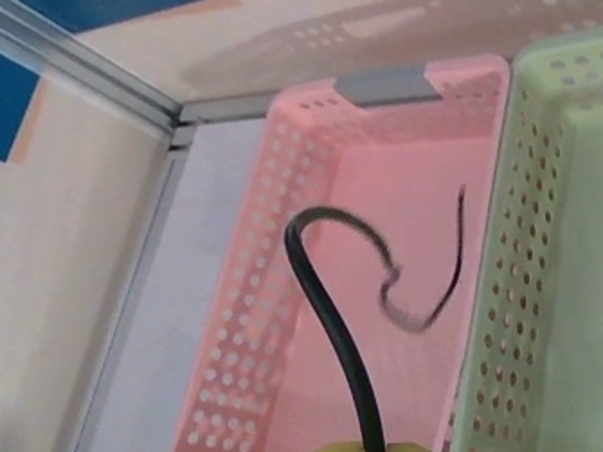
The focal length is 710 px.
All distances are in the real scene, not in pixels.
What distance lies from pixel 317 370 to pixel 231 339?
6.8cm

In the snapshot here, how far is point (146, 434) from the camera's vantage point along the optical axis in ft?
2.11

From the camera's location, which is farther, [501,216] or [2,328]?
[2,328]

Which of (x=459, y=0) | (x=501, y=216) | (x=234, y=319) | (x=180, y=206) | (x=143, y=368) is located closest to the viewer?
(x=501, y=216)

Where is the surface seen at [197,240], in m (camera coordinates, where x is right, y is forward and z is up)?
(-0.099, 0.695, -0.014)

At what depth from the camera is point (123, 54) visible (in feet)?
2.45

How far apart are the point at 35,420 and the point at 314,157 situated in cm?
42.9

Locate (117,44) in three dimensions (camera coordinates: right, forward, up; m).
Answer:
(-0.182, 0.727, 0.182)

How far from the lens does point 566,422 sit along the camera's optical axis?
1.291ft

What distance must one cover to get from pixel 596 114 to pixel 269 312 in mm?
275

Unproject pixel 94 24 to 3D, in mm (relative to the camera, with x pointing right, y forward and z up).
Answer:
(-196, 697, 193)

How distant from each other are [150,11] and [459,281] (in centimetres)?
36.9

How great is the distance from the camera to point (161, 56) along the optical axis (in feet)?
2.38

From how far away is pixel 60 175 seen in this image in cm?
77.3

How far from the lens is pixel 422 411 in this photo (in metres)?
0.46

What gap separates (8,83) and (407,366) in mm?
503

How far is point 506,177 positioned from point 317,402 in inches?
8.96

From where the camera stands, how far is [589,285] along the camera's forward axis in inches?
16.22

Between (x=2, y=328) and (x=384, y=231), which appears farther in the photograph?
(x=2, y=328)

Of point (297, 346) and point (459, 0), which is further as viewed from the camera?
point (297, 346)

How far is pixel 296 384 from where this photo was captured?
540 millimetres

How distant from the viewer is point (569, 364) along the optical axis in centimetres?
40.3

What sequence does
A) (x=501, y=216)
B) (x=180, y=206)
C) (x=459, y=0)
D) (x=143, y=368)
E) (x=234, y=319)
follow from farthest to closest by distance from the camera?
1. (x=180, y=206)
2. (x=143, y=368)
3. (x=234, y=319)
4. (x=459, y=0)
5. (x=501, y=216)
